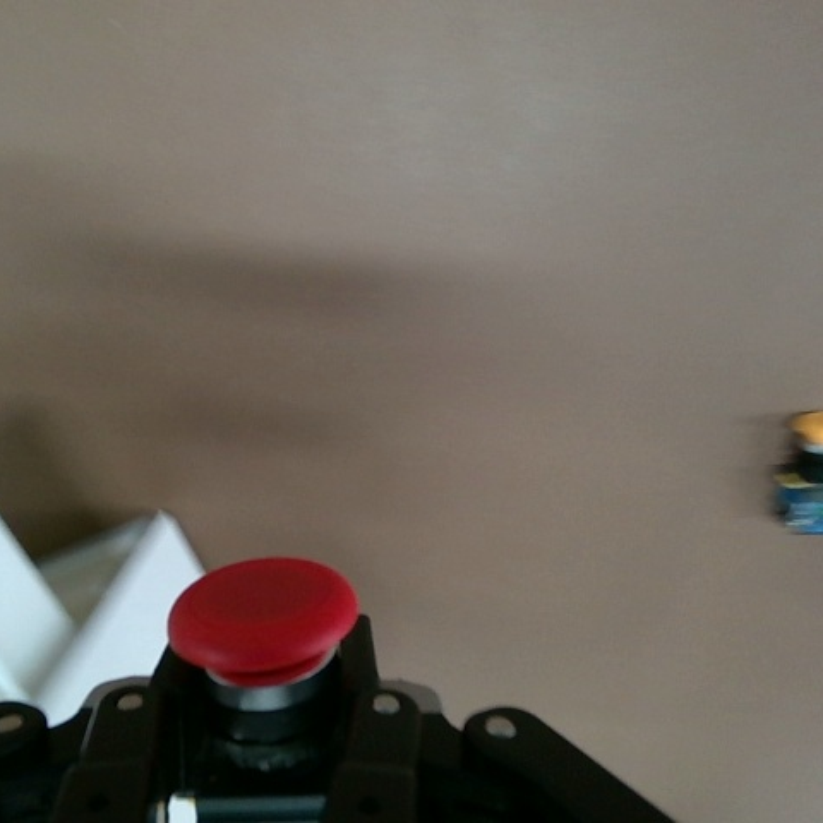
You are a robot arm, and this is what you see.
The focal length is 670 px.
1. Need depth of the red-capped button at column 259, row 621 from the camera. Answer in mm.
127 millimetres, roughly.
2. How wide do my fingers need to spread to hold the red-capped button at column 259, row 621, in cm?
About 3.7 centimetres, judging by the image.
